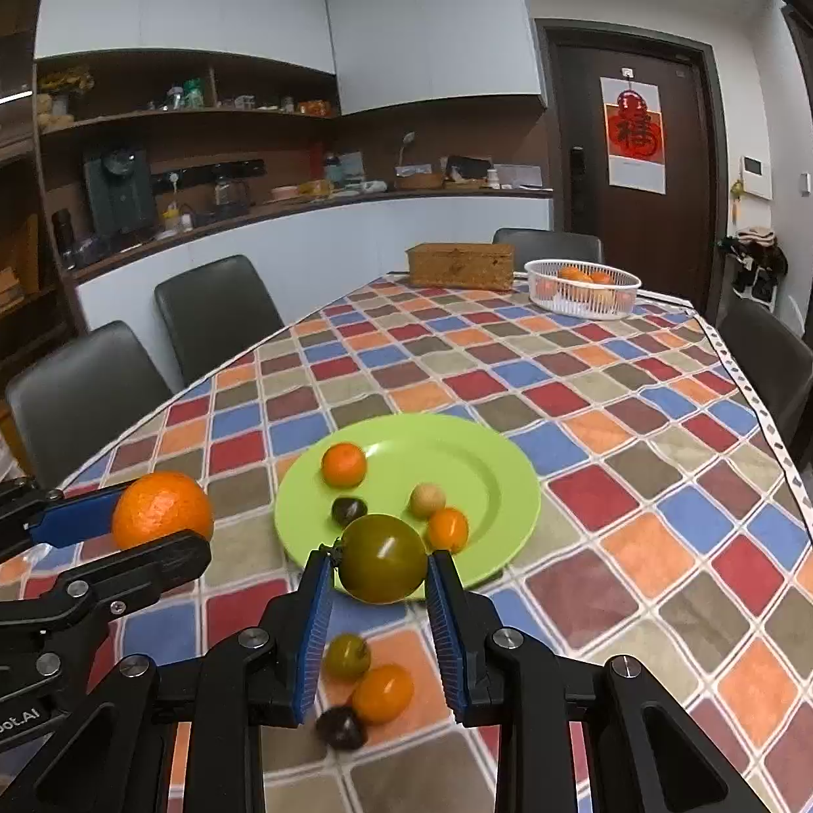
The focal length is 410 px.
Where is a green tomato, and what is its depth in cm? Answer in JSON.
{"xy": [383, 559], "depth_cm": 10.8}
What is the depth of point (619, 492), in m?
0.320
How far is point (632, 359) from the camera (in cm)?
53.4
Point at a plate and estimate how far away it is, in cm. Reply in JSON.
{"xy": [465, 460], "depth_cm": 37.0}
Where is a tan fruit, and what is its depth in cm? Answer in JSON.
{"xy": [426, 498], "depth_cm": 30.9}
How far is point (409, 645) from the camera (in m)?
0.238
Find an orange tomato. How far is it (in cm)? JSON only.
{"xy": [383, 692], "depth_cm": 18.9}
